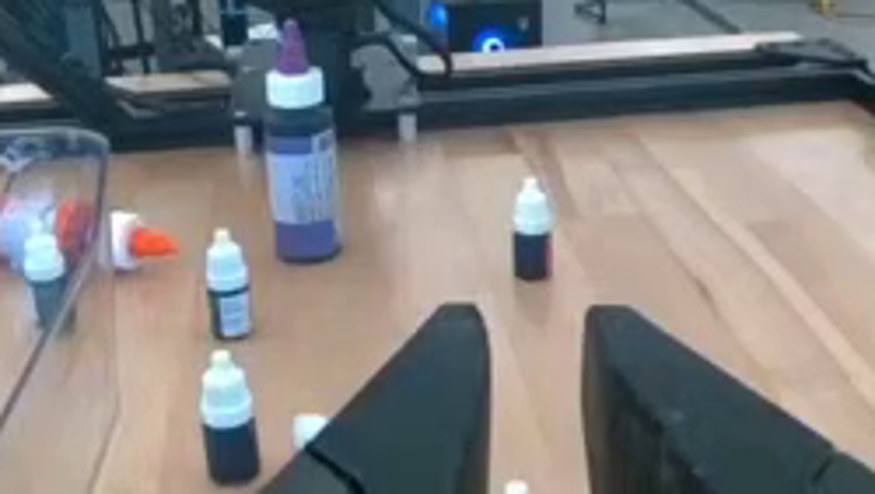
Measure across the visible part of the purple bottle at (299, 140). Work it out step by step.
Real size ≈ 12.0 cm
Edges: (292, 22), (307, 260)
Size in pixels = √((307 − 292)² + (260 − 22)²) = 238 px
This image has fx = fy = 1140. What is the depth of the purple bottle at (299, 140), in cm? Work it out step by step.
Depth = focal length × real size ÷ size in pixels = 1140 × 12.0 ÷ 238 = 57.5 cm
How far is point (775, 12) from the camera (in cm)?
389.9
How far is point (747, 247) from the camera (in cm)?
57.6
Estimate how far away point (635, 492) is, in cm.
9.0
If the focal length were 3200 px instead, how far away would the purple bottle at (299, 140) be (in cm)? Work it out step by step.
Depth = focal length × real size ÷ size in pixels = 3200 × 12.0 ÷ 238 = 161.3 cm
